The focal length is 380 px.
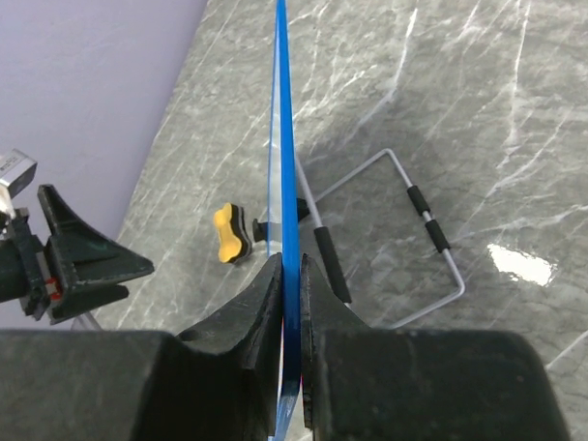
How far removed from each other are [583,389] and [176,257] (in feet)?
1.572

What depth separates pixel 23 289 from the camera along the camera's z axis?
34.5 centimetres

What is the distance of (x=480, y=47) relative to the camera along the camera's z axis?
320 mm

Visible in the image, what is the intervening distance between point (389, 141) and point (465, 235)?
11.9 cm

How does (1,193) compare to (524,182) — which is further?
(1,193)

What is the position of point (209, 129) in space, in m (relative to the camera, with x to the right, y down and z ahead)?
(-0.128, -0.139, 0.579)

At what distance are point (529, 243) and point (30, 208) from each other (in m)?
0.696

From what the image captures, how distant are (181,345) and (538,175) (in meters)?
0.299

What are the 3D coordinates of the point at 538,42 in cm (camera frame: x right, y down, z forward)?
(19.2, -14.0, 28.8)

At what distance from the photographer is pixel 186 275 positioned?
0.526 metres

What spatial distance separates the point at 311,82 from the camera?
0.451 meters

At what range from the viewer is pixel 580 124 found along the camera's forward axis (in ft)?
0.838

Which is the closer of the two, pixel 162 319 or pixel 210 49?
pixel 162 319

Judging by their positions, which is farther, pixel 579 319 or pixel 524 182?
pixel 524 182

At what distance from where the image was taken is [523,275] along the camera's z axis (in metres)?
0.257

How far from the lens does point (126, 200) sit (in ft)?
2.354

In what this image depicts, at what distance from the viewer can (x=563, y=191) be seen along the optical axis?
25.3 cm
